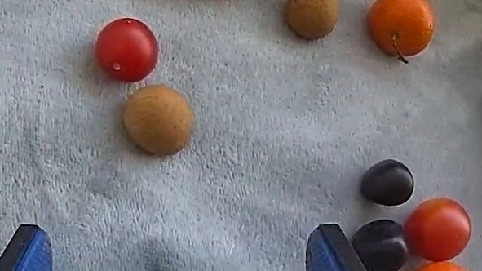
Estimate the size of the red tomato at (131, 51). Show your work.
Physical span ≈ 2.5 cm
Endpoints: (98, 35), (156, 64)
Span in the image = √((156 - 98)² + (64 - 35)²) = 65 px
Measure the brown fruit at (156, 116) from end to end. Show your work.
Physical span ≈ 2.7 cm
Endpoints: (133, 93), (185, 145)
Span in the image = √((185 - 133)² + (145 - 93)²) = 74 px
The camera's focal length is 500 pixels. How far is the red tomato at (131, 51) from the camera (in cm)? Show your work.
Depth = focal length · physical span / span in the image = 500 · 2.5 / 65 = 19.2 cm
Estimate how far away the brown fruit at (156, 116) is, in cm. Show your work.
Depth = focal length · physical span / span in the image = 500 · 2.7 / 74 = 18.2 cm
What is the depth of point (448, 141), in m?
0.251
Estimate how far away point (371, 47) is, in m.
0.256
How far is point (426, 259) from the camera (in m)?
0.204
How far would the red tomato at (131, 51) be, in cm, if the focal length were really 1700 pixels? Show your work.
Depth = focal length · physical span / span in the image = 1700 · 2.5 / 65 = 65.4 cm
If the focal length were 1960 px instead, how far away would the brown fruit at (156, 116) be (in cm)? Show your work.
Depth = focal length · physical span / span in the image = 1960 · 2.7 / 74 = 71.5 cm
